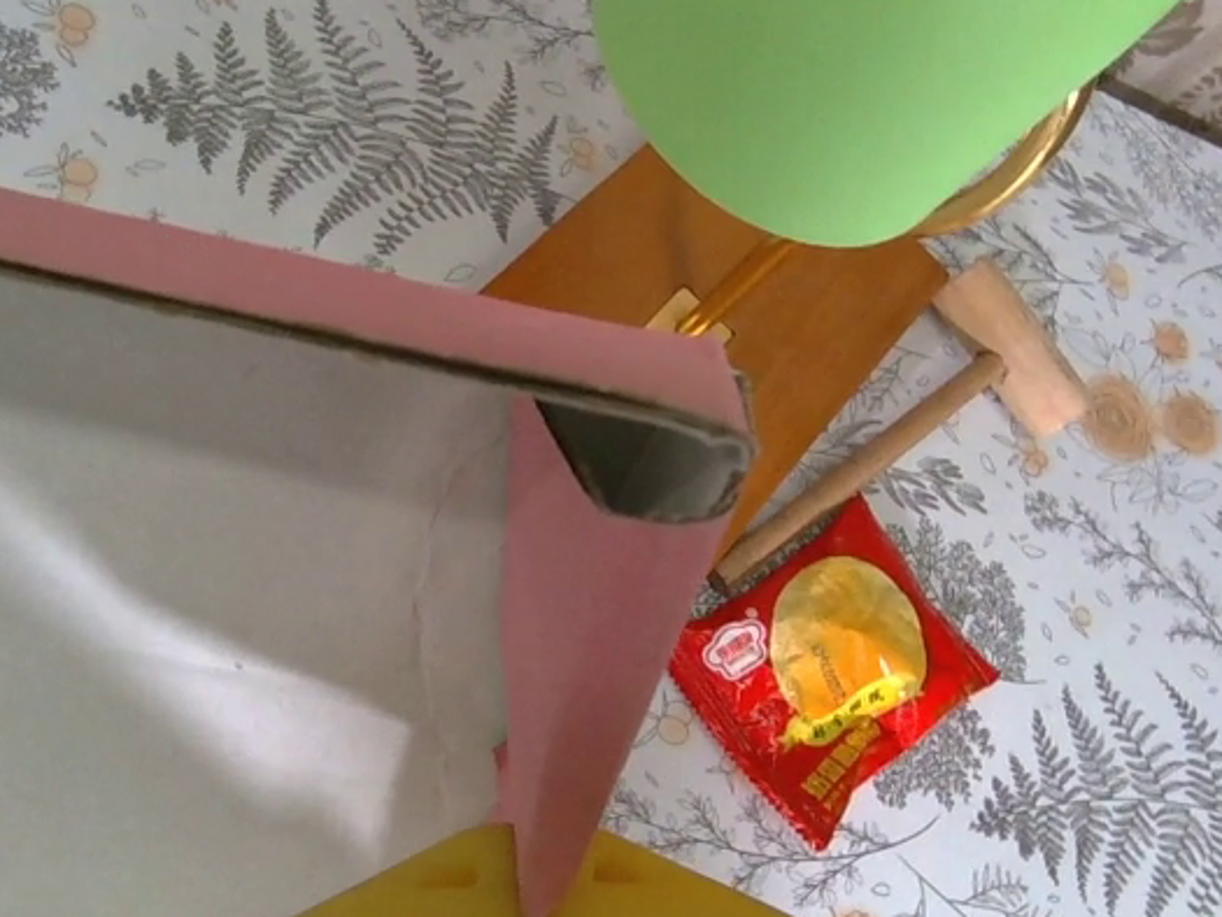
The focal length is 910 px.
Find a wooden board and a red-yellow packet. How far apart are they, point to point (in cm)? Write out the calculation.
Wooden board: at (643, 240), depth ≈ 32.5 cm
Red-yellow packet: at (820, 673), depth ≈ 30.5 cm
Difference across the image ≈ 16.2 cm
Depth difference = 32.5 - 30.5 = 2.0 cm
Straight-line distance = √(difference across the image² + depth difference²) = √(16.2² + 2.0²) = 16.3 cm
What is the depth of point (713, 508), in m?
0.055
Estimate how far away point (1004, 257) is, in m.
0.393
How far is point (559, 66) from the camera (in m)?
0.356
